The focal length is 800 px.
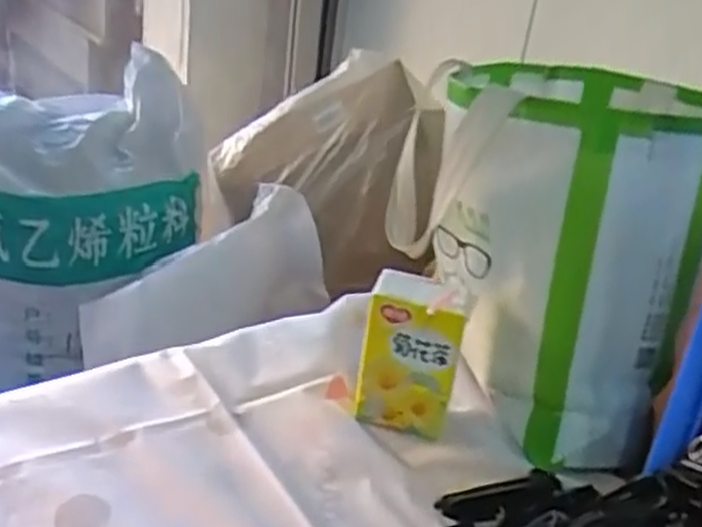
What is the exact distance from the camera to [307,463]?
538mm

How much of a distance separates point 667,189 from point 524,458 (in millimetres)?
207

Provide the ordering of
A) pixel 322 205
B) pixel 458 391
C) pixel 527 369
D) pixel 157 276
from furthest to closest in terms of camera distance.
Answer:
pixel 322 205, pixel 157 276, pixel 458 391, pixel 527 369

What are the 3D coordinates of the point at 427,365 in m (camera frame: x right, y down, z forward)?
(0.052, 0.070, 0.550)

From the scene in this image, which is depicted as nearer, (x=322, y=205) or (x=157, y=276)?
(x=157, y=276)

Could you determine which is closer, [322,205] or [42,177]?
[42,177]

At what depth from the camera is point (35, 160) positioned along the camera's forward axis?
984 mm

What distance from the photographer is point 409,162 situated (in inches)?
22.34

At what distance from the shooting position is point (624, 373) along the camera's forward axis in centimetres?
53.3

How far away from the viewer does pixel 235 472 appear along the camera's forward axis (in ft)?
1.688

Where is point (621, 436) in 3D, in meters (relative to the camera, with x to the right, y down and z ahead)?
(0.186, 0.119, 0.546)

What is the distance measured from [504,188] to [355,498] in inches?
8.77

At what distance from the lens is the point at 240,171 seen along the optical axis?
3.755 ft

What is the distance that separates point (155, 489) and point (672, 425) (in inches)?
12.42

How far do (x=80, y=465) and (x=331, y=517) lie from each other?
161mm

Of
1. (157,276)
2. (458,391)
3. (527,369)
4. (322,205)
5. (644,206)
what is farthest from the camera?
(322,205)

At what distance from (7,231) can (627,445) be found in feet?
2.426

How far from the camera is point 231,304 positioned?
0.999m

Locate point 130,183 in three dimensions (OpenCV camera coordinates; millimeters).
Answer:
(-272, -99, 1004)

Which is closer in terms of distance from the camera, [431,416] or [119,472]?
[119,472]

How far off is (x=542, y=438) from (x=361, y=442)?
0.125m

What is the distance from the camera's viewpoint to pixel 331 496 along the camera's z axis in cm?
52.0

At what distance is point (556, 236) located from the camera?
51.4cm
